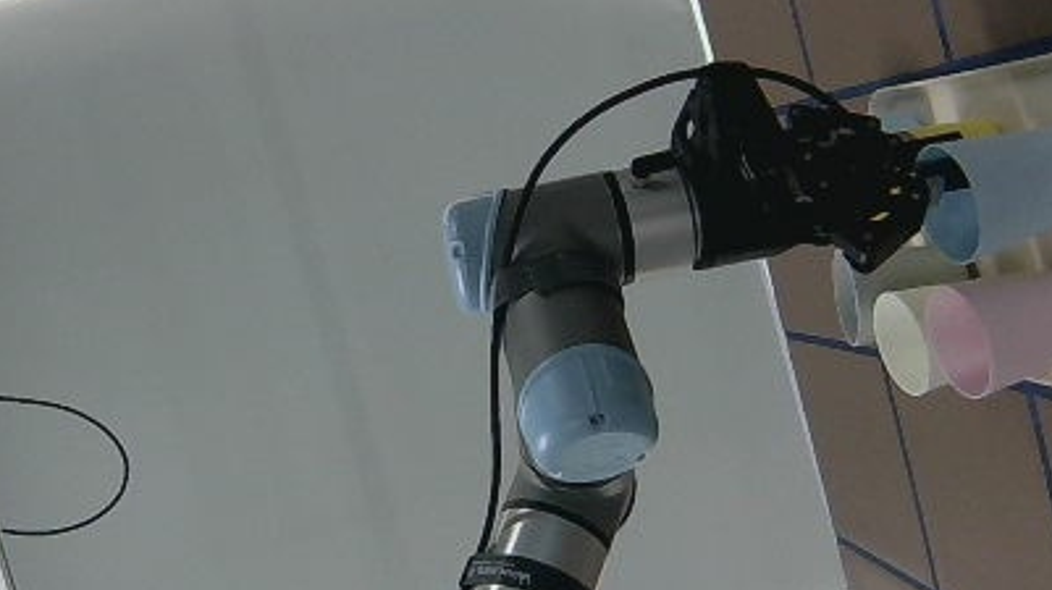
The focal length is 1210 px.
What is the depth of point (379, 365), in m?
2.554
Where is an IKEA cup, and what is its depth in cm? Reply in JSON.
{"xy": [1000, 331], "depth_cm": 75.0}
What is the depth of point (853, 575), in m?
1.368
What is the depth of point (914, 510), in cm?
114.4
